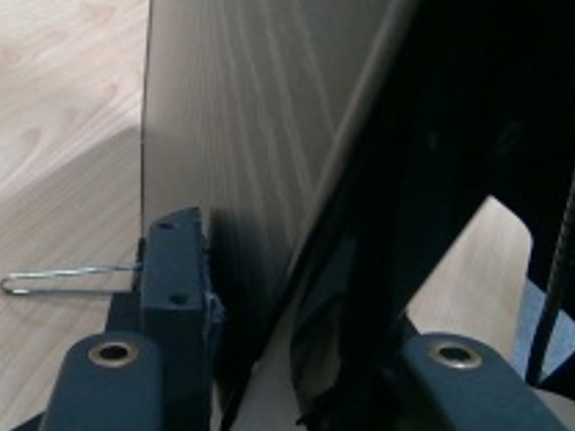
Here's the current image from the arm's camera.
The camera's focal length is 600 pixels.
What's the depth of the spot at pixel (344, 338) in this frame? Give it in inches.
Roughly 2.9 inches.
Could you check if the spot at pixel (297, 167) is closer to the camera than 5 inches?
Yes.
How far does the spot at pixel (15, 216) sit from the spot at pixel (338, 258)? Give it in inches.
Straight line: 11.3 inches.
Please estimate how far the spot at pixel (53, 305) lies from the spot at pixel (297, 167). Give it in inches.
It comes to 10.0 inches.
